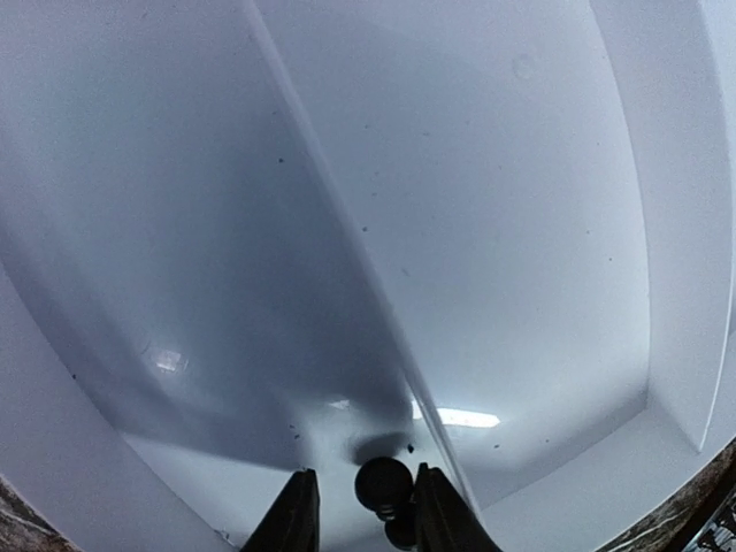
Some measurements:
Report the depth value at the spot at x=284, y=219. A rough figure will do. Roughly 8 centimeters from the viewpoint.
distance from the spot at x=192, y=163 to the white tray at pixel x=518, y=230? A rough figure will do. Around 7 centimeters.
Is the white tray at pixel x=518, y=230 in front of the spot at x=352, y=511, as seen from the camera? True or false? True.
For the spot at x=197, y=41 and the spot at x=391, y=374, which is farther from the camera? The more distant is the spot at x=391, y=374.
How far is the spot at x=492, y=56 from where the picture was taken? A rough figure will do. I'd say 7 centimeters.
